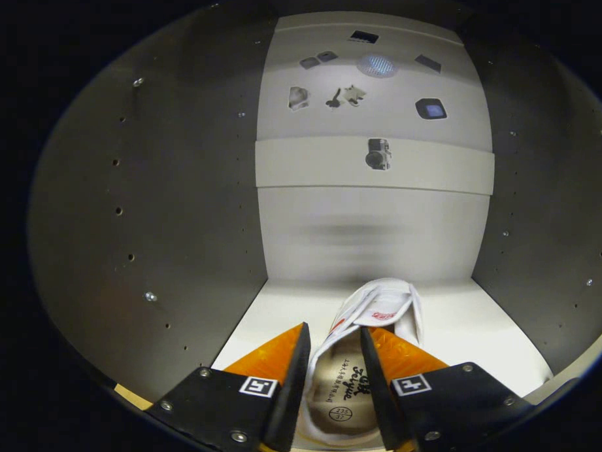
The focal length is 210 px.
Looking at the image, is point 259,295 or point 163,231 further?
point 259,295

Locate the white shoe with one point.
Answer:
[370, 320]

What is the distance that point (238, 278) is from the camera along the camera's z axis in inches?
9.90

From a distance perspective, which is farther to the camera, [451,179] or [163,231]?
[451,179]

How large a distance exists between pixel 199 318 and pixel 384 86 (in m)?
0.396

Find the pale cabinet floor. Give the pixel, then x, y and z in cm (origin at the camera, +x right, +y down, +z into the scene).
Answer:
(468,332), at (19.4, 14.7, 16.6)

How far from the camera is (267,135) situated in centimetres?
28.5

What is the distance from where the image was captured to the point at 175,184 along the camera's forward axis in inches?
5.80

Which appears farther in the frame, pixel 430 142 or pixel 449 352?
pixel 430 142

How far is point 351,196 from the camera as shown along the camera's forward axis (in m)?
0.286

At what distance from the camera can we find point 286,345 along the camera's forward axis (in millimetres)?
111

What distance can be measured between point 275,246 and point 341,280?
12.1cm

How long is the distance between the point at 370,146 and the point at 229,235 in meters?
0.220

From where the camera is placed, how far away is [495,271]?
0.212 metres

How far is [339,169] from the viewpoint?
0.278 m

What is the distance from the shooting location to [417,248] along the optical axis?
0.287 meters

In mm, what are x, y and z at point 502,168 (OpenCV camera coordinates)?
(285, -105, 197)

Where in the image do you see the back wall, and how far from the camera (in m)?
[370,228], 0.294 m

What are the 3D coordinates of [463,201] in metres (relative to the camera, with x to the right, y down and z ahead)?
(0.238, -0.047, 0.250)
